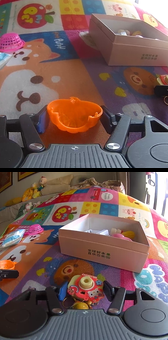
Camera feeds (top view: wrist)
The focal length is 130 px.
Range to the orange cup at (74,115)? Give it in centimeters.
14.0 centimeters
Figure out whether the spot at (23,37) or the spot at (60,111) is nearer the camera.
the spot at (60,111)
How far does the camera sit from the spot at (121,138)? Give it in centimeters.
7.1 centimeters
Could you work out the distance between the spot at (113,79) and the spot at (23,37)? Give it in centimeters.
29.4 centimeters
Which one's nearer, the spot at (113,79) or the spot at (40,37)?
the spot at (113,79)
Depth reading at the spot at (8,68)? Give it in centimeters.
23.0 centimeters
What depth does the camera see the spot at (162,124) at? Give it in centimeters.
8.3 centimeters
